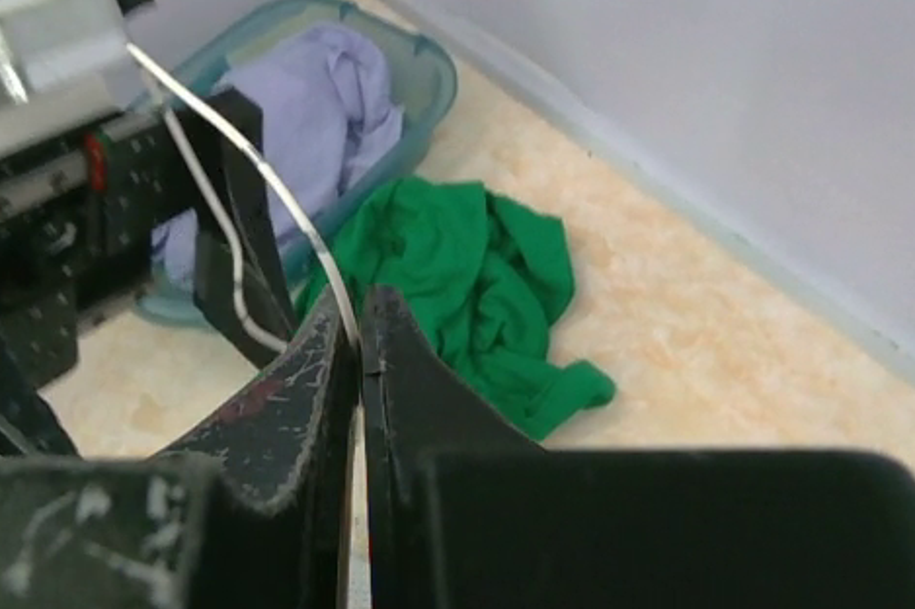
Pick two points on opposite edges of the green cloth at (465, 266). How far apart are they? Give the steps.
Real span ≈ 23.9 cm
Opposite edges: (373, 194), (614, 384)
Apparent span = sqrt((614 - 373)^2 + (384 - 194)^2) = 307 px
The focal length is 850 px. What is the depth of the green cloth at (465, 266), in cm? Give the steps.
Distance from the camera = focal length * real span / apparent span = 850 * 23.9 / 307 = 66.2 cm
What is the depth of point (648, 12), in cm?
70.6
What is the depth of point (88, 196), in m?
0.278
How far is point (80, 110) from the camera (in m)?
0.259
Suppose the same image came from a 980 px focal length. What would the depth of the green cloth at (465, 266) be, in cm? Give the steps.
Distance from the camera = focal length * real span / apparent span = 980 * 23.9 / 307 = 76.3 cm
